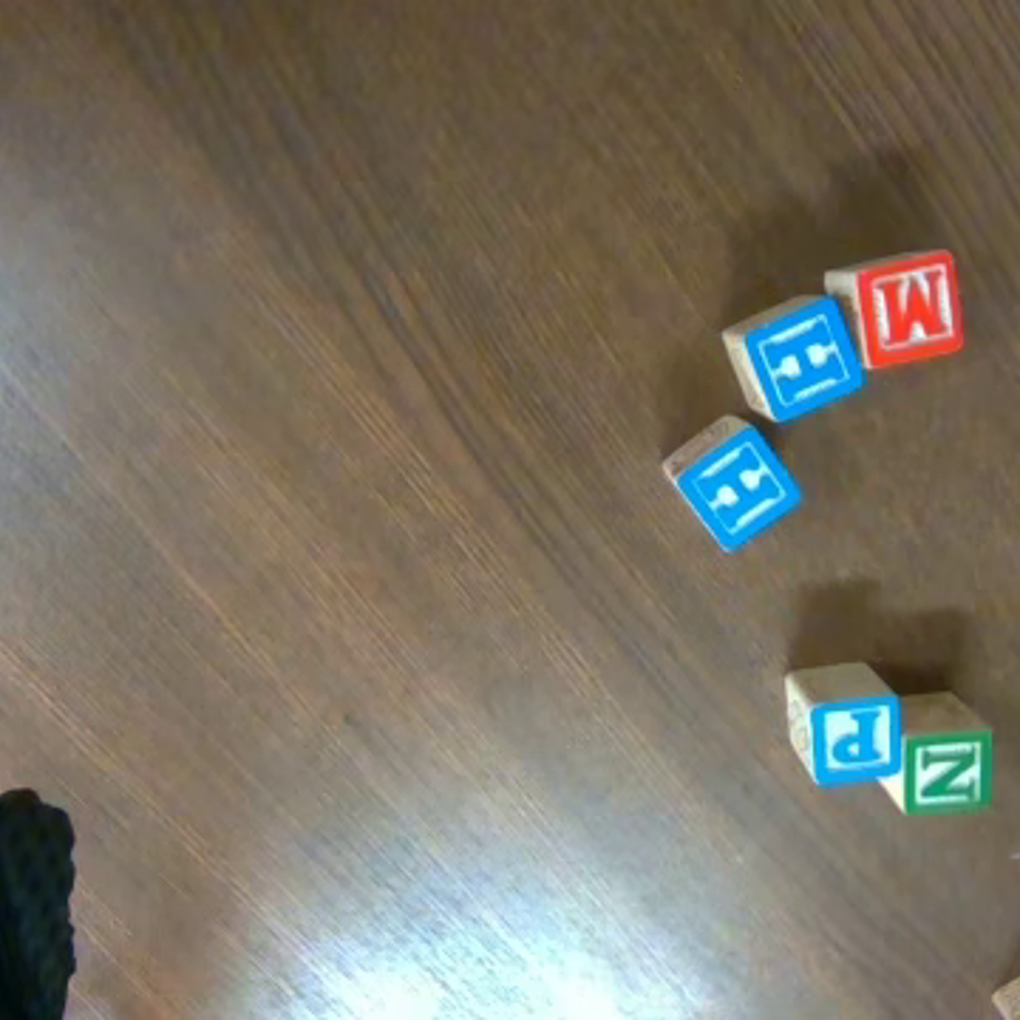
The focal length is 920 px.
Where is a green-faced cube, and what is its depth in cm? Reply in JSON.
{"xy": [939, 783], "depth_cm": 31.4}
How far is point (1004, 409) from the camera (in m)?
0.315
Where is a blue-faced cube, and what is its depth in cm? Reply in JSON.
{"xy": [738, 485], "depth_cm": 29.0}
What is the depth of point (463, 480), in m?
0.320
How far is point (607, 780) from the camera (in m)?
0.347
